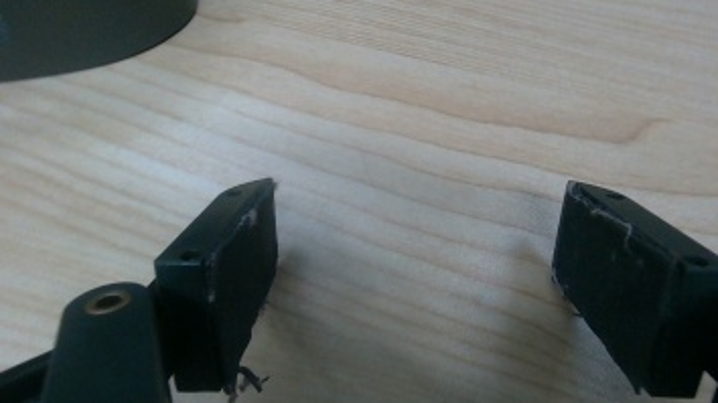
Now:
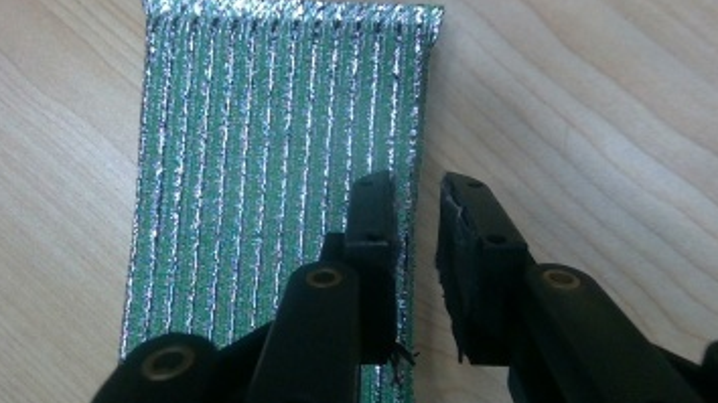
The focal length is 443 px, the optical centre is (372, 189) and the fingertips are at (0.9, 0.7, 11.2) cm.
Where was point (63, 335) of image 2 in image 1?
out of view
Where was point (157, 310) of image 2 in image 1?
out of view
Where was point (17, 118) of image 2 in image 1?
out of view
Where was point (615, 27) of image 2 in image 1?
[372, 58]
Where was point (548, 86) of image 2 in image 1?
[326, 125]
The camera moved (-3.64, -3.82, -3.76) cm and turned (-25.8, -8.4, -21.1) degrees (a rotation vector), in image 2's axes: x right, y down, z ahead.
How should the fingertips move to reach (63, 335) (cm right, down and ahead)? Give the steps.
Match in image 1: out of view, so can't triangulate
Depth by eye ≈ 14.7 cm
Right of the camera ≈ -10.4 cm
Down from the camera ≈ 4.9 cm
Offset = (right, down, depth) - fingertips = (-10.4, 4.9, 14.7) - (0.9, 0.7, 11.2) = (-11.3, 4.2, 3.5) cm
If I closed now, would that point be between the fingertips? no
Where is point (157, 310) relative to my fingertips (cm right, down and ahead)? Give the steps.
Match in image 1: out of view, so can't triangulate
Depth by eye ≈ 12.8 cm
Right of the camera = (x - centre x) * depth / focal length = (157 - 372) * 12.8 / 443 = -6.2 cm
Down from the camera = (y - centre y) * depth / focal length = (310 - 189) * 12.8 / 443 = 3.5 cm
Offset = (right, down, depth) - fingertips = (-6.2, 3.5, 12.8) - (0.9, 0.7, 11.2) = (-7.1, 2.8, 1.6) cm
If I closed now, would that point be between the fingertips? no
